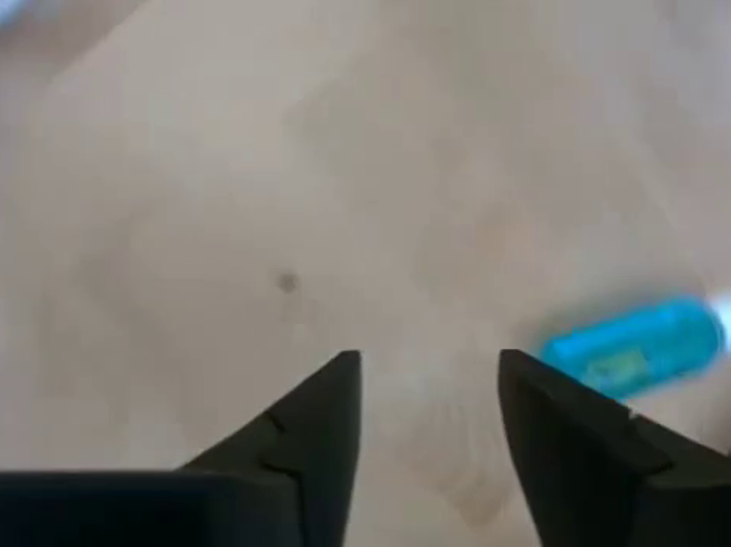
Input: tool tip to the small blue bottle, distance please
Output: The distance from the fingertips to the small blue bottle is 14 centimetres.
